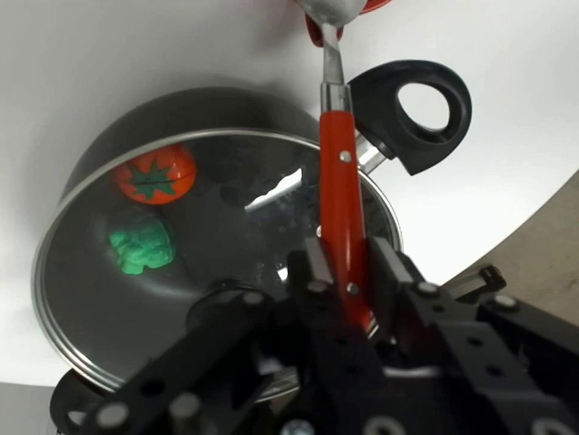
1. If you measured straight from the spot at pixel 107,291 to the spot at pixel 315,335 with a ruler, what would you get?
About 28.9 cm.
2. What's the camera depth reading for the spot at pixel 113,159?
About 23.3 cm.
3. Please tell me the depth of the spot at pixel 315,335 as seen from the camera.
About 10.1 cm.
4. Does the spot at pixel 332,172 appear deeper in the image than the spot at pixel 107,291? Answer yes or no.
No.
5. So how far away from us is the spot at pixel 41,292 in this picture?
About 27.2 cm.
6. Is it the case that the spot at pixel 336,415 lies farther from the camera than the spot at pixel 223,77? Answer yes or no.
No.
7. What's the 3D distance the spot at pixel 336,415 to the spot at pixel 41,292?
About 25.4 cm.
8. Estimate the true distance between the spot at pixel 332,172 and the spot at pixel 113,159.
About 12.6 cm.
